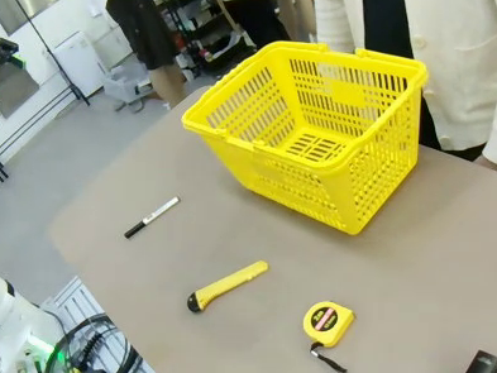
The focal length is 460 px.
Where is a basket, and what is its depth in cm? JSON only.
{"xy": [312, 124], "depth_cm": 90.8}
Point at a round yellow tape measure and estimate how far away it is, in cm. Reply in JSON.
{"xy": [326, 320], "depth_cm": 62.4}
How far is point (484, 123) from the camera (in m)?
0.820
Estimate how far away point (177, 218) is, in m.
0.892
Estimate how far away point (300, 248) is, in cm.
74.3
